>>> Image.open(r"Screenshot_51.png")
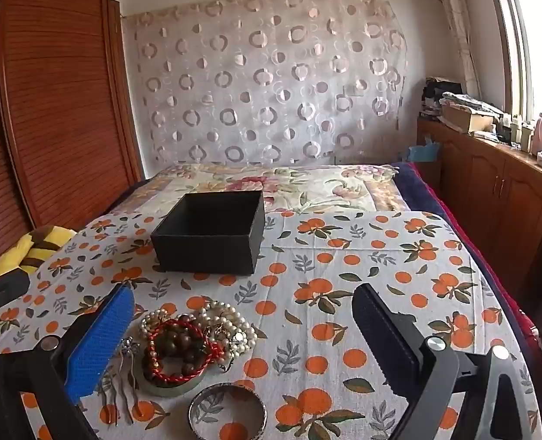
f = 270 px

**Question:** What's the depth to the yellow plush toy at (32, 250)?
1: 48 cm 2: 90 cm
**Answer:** 1: 48 cm

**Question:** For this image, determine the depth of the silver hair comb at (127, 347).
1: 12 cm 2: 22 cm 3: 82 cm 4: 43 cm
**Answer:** 2: 22 cm

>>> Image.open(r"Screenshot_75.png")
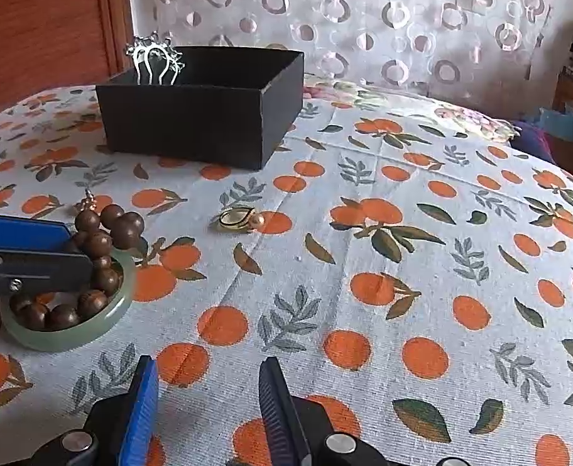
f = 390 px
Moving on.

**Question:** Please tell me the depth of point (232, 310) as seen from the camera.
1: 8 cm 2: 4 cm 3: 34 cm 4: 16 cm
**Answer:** 4: 16 cm

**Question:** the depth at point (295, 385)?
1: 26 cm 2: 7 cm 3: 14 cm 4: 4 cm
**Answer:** 3: 14 cm

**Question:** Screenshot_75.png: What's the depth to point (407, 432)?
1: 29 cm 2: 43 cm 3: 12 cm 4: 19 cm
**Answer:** 3: 12 cm

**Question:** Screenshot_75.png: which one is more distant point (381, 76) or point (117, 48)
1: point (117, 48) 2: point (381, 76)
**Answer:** 2: point (381, 76)

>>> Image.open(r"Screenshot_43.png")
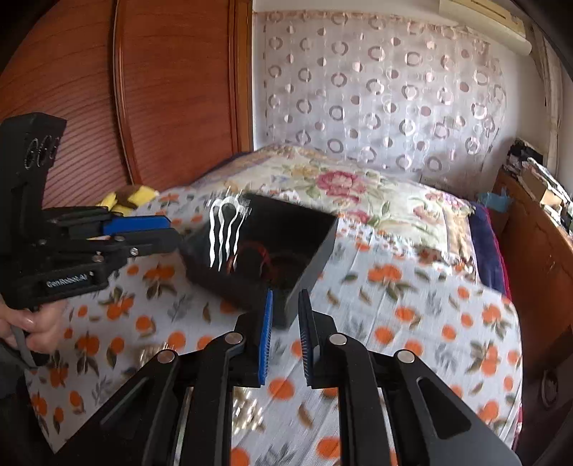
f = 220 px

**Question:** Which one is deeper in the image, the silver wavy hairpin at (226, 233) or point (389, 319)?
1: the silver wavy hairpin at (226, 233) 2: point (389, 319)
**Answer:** 1: the silver wavy hairpin at (226, 233)

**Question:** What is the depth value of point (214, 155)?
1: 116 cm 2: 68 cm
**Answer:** 1: 116 cm

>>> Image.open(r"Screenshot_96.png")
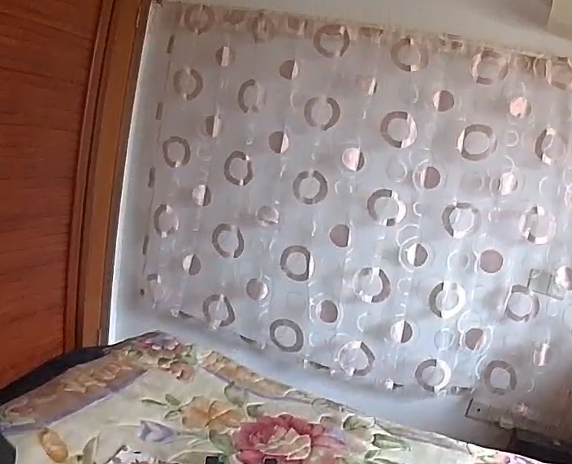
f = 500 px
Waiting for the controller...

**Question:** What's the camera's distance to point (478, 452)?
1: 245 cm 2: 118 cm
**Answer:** 2: 118 cm

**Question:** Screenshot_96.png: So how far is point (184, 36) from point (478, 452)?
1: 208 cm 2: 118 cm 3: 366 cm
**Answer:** 1: 208 cm

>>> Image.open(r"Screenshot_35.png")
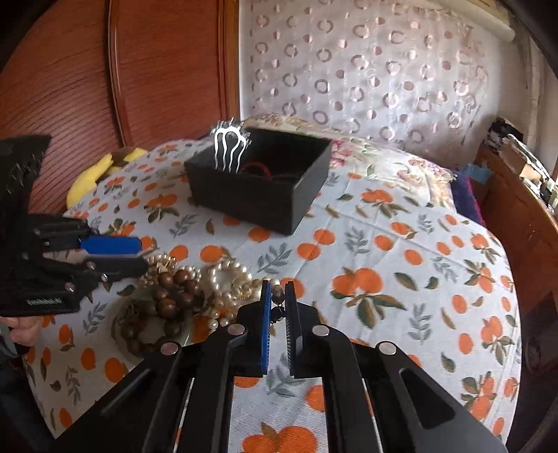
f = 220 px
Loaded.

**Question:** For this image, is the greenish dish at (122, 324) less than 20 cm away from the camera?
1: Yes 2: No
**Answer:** 1: Yes

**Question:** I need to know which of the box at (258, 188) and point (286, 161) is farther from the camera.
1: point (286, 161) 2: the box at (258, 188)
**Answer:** 1: point (286, 161)

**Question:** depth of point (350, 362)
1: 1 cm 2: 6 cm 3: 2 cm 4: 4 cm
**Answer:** 2: 6 cm

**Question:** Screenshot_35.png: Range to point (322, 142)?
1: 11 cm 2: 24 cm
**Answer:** 2: 24 cm

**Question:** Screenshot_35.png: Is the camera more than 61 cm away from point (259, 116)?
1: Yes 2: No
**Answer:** 1: Yes

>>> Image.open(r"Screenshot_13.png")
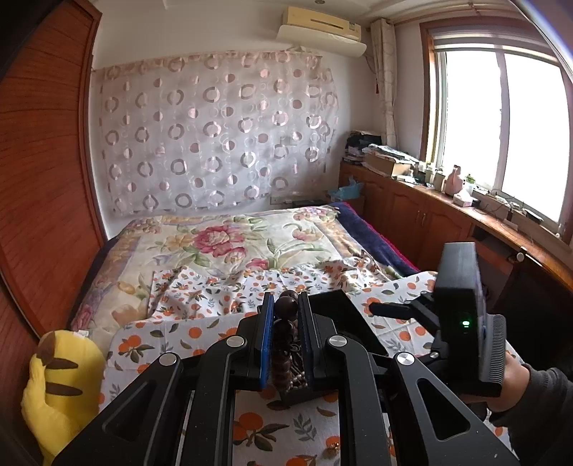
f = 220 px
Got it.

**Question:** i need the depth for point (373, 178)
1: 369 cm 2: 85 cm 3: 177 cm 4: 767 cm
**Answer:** 3: 177 cm

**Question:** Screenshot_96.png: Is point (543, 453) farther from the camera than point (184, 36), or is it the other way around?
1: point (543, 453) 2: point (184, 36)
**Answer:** 2: point (184, 36)

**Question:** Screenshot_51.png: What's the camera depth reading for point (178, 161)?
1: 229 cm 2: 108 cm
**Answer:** 1: 229 cm

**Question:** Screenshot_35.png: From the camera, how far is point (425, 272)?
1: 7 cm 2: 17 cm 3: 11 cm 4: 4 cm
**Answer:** 2: 17 cm

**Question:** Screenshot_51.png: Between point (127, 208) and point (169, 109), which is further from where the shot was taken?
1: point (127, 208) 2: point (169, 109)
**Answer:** 2: point (169, 109)

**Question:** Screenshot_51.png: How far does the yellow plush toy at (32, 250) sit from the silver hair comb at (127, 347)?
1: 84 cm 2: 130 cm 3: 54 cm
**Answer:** 3: 54 cm

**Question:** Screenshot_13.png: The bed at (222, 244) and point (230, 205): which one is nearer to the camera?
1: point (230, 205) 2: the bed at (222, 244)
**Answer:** 2: the bed at (222, 244)

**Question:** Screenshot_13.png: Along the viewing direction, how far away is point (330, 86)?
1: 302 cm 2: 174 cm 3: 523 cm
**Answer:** 2: 174 cm

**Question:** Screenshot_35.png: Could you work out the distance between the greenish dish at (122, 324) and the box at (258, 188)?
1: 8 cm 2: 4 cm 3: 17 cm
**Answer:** 3: 17 cm

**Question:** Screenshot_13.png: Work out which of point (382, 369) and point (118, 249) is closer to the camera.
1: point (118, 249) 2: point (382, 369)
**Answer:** 2: point (382, 369)

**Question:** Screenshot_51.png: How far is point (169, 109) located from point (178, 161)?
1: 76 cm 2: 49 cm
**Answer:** 2: 49 cm

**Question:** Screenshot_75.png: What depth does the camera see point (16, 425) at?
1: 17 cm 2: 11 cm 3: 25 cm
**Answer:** 2: 11 cm

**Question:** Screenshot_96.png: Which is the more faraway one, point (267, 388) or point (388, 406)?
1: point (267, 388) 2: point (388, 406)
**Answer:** 2: point (388, 406)

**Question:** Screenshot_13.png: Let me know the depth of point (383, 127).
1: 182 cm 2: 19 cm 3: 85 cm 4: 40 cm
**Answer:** 1: 182 cm

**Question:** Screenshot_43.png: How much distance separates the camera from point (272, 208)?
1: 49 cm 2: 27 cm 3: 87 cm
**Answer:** 2: 27 cm

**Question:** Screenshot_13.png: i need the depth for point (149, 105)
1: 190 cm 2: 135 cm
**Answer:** 2: 135 cm

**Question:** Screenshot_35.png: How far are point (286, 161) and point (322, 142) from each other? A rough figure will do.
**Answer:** 6 cm

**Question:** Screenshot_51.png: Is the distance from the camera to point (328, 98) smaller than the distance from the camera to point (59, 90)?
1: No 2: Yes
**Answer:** 1: No

